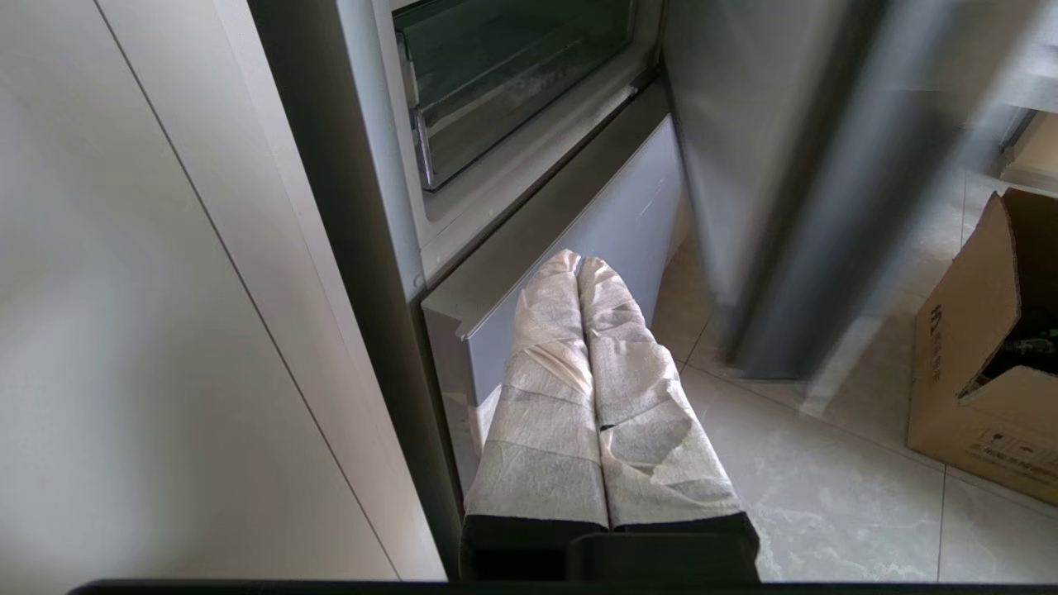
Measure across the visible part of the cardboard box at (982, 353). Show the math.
Real size ≈ 61.1 cm
Edges: (982, 216), (982, 476)
Size in pixels = 476 − 216 = 260 px
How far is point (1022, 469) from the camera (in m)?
1.132
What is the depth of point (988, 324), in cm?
107.5
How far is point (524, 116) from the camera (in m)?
0.579
